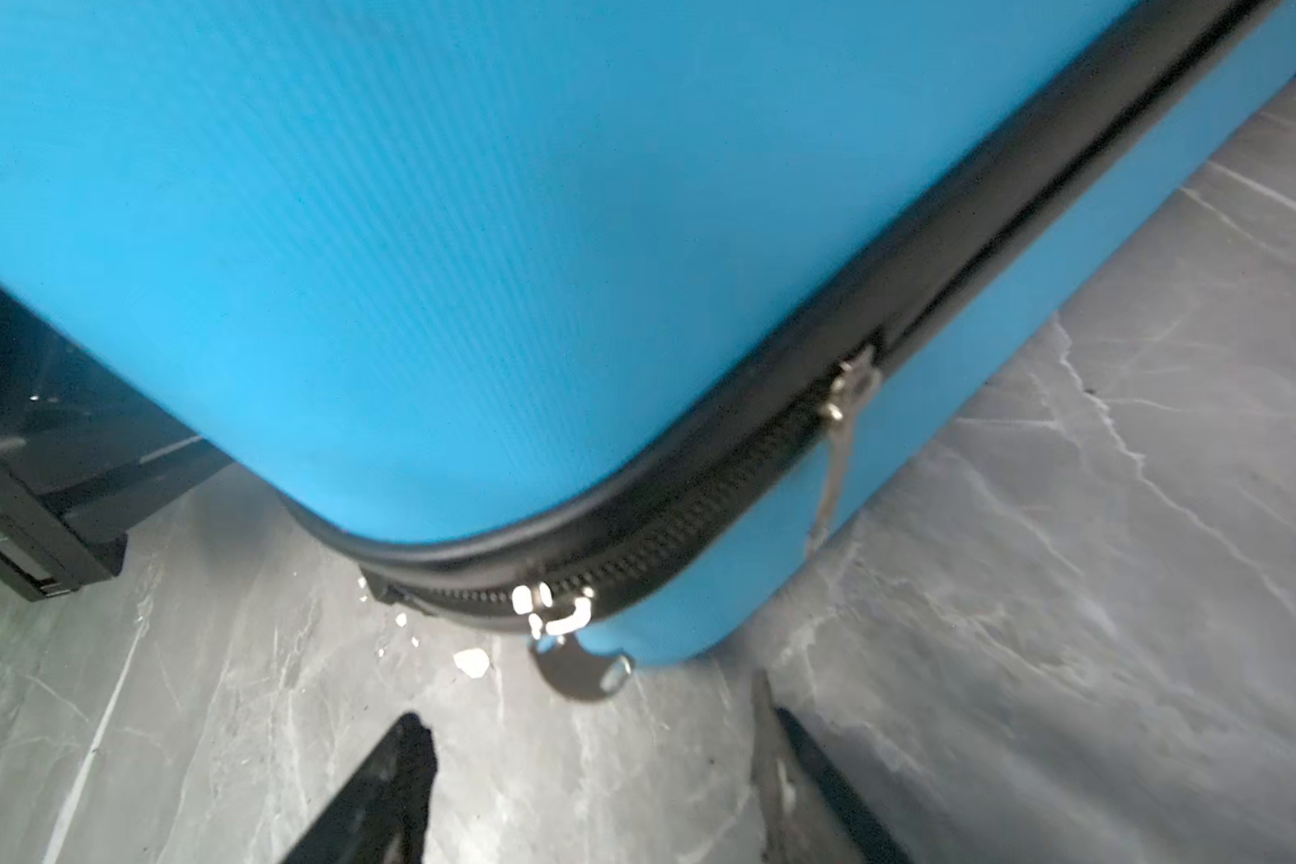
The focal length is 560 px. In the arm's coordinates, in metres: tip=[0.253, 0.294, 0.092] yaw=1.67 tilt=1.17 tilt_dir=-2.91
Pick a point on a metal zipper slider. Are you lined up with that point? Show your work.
Metal zipper slider: pixel (857, 382)
Going straight down, the gripper lands at: (663, 802)
Error right in the image ≈ 0.056 m
Error up in the image ≈ 0.044 m
Image right, in the arm's axes = (cos(yaw), sin(yaw)) = (cos(1.67), sin(1.67)) = (-0.099, 0.995)
Image up, in the arm's axes = (-sin(yaw), cos(yaw)) = (-0.995, -0.099)
Move = error right × image right + error up × image up = 0.056 × (-0.099, 0.995) + 0.044 × (-0.995, -0.099) = (-0.049, 0.051) m
Goal = tip + move = (0.253, 0.294) + (-0.049, 0.051) = (0.204, 0.345) m
Distance to move = √((-0.049)² + 0.051²) = 0.071 m
Lined up (within 0.02 m)? 0.071 ≥ 0.02, so no
